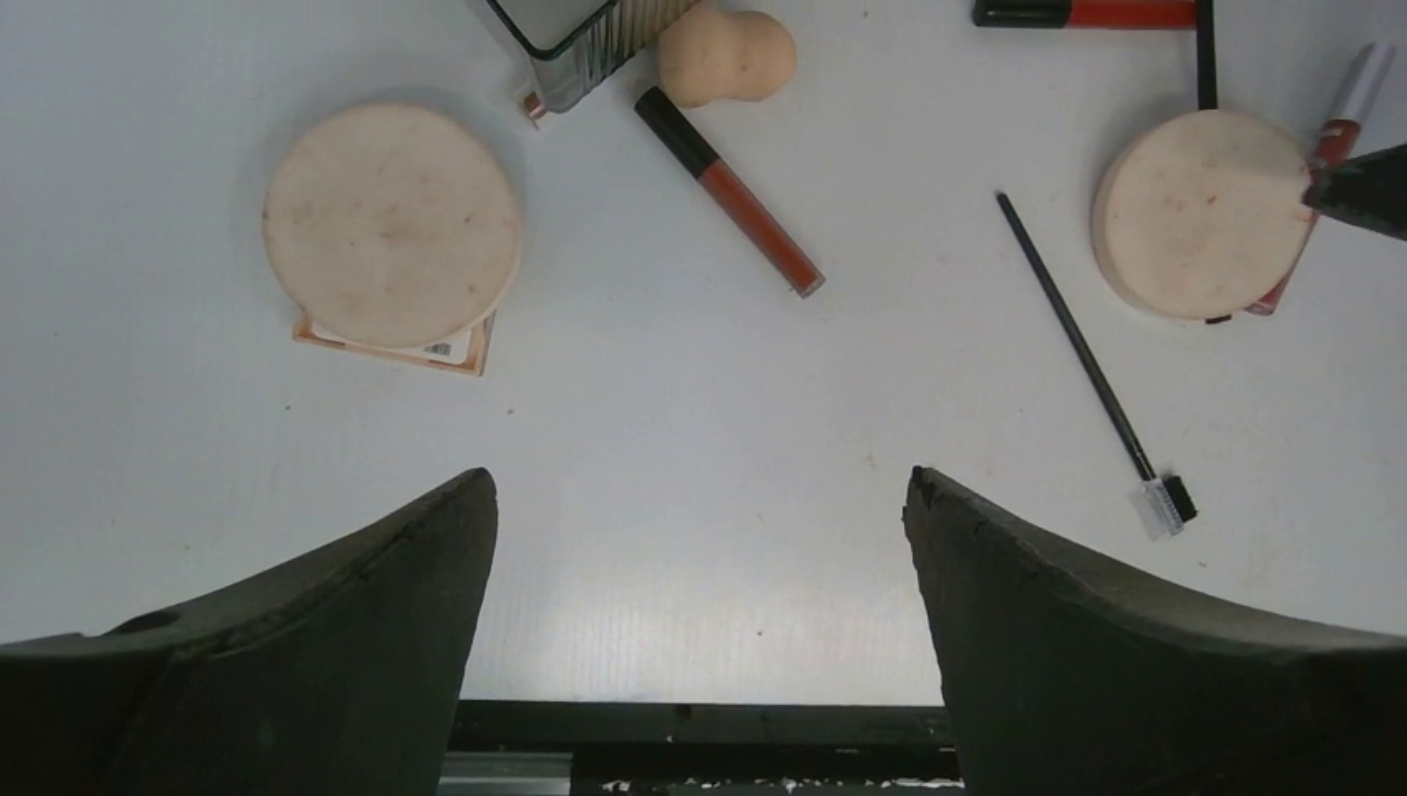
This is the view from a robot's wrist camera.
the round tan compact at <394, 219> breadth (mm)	89
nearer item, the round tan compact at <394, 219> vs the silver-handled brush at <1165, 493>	round tan compact
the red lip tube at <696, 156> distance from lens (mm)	285
